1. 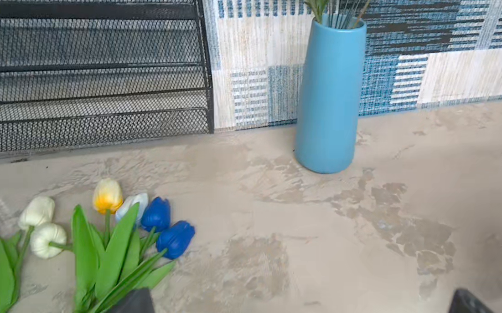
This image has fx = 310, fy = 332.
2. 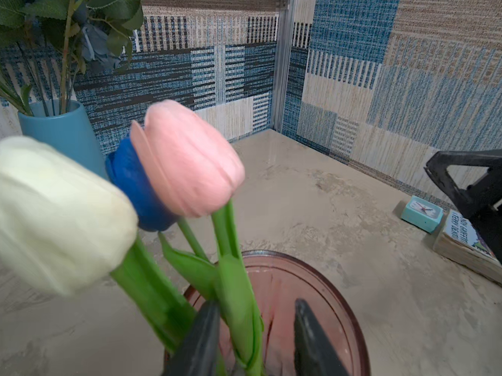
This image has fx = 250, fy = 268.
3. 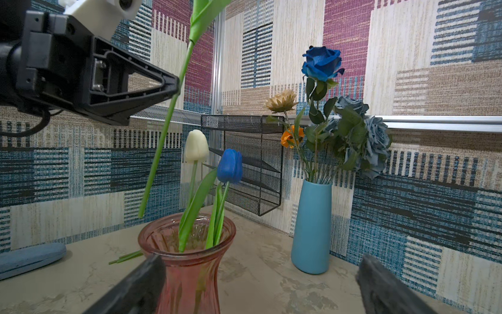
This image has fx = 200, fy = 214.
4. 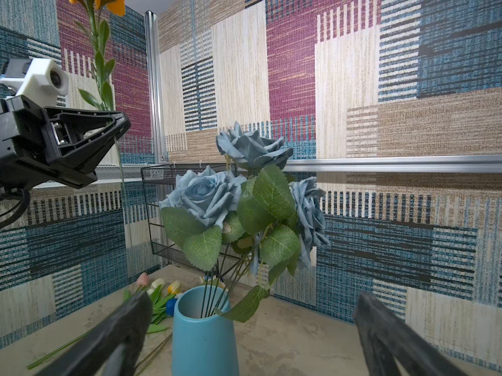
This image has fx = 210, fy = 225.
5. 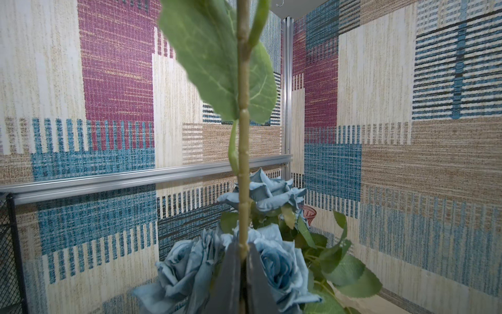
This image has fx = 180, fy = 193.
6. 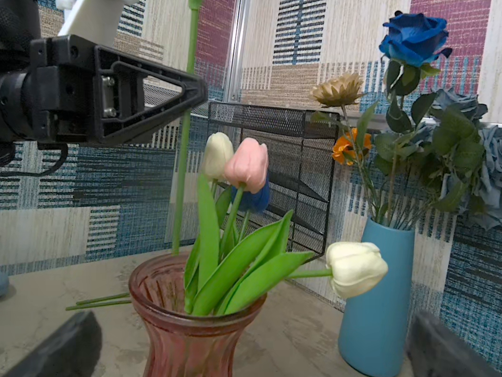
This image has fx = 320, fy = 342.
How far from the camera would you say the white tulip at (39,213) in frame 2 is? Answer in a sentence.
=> From the lens, the white tulip at (39,213) in frame 2 is about 63 mm away.
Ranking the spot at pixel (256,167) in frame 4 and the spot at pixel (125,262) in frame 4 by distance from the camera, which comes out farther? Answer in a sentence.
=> Of the pair the spot at pixel (256,167) in frame 4 and the spot at pixel (125,262) in frame 4, the one farther out is the spot at pixel (125,262) in frame 4.
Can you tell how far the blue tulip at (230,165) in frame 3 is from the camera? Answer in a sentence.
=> Looking through the camera, the blue tulip at (230,165) in frame 3 is about 270 mm away.
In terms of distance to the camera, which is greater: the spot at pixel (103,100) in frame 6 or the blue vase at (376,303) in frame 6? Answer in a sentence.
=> Out of the spot at pixel (103,100) in frame 6 and the blue vase at (376,303) in frame 6, the one further from the camera is the blue vase at (376,303) in frame 6.
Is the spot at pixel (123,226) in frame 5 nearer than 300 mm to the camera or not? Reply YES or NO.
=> NO
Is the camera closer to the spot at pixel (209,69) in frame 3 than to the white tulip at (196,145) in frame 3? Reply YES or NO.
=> NO
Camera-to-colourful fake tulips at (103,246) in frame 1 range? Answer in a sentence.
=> Measured from the camera, the colourful fake tulips at (103,246) in frame 1 is 392 mm away.
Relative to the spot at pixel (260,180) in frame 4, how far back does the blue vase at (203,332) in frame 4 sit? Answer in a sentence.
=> The distance from the camera to the blue vase at (203,332) in frame 4 minus the distance to the spot at pixel (260,180) in frame 4 comes out to 77 mm.
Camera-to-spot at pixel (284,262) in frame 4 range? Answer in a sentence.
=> Looking through the camera, the spot at pixel (284,262) in frame 4 is about 161 mm away.
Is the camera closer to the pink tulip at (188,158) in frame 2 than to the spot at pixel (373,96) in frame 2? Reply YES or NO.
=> YES
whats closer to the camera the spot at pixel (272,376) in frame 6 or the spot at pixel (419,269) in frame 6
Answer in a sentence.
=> Of the spot at pixel (272,376) in frame 6 and the spot at pixel (419,269) in frame 6, the camera is closer to the spot at pixel (272,376) in frame 6.
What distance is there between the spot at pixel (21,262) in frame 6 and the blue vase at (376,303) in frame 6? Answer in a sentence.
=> Between the spot at pixel (21,262) in frame 6 and the blue vase at (376,303) in frame 6, the distance is 717 mm.
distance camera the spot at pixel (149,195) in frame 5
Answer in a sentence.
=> The spot at pixel (149,195) in frame 5 appears at a camera distance of 469 mm.
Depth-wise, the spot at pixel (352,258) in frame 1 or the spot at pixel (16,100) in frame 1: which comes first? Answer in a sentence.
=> For the spot at pixel (352,258) in frame 1 versus the spot at pixel (16,100) in frame 1, closer to the camera is the spot at pixel (352,258) in frame 1.
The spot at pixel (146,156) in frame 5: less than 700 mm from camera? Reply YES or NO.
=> YES
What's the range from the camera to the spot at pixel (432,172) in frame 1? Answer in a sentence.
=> Seen from the camera, the spot at pixel (432,172) in frame 1 lies at a depth of 473 mm.
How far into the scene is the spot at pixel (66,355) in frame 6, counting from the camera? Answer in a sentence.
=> The depth at the spot at pixel (66,355) in frame 6 is 84 mm.
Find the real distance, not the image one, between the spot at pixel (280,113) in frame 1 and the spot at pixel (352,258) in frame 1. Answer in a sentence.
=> The direct distance between the spot at pixel (280,113) in frame 1 and the spot at pixel (352,258) in frame 1 works out to 320 mm.
